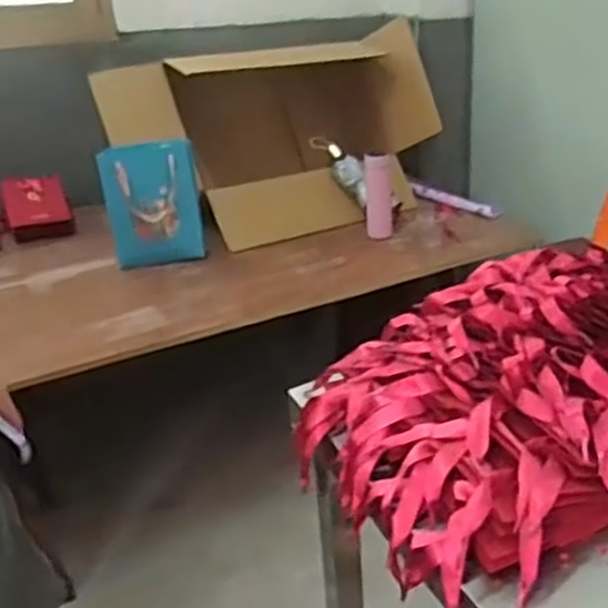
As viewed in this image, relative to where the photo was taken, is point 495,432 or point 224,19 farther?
point 224,19

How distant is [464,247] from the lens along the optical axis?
1.838 meters

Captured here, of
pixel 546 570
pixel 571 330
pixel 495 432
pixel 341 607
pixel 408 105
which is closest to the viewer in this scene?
pixel 546 570

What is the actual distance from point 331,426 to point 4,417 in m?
0.401

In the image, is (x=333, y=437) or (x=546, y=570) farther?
(x=333, y=437)

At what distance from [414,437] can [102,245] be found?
1.605 meters

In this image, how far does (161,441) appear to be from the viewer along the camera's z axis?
219.4 cm

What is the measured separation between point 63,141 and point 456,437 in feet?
6.205

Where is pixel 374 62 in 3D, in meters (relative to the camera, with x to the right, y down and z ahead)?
(0.207, -0.704, 2.139)

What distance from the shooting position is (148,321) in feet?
5.378

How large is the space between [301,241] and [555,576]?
4.576 feet

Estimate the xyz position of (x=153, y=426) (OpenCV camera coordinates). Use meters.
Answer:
(-0.411, 0.340, 2.188)

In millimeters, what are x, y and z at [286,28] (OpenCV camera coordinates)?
(-48, -834, 2249)

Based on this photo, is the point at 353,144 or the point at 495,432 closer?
the point at 495,432

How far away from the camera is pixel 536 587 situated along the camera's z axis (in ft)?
1.905

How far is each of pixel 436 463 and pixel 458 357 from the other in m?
0.139

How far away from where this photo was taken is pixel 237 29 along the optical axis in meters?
2.214

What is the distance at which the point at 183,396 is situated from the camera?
220.1 centimetres

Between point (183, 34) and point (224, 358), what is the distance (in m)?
0.932

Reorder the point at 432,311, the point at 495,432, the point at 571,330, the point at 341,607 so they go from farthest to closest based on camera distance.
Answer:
the point at 341,607 → the point at 432,311 → the point at 571,330 → the point at 495,432

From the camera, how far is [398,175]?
206.2cm

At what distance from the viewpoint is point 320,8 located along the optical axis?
222.1 cm

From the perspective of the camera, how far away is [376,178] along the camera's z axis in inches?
73.67
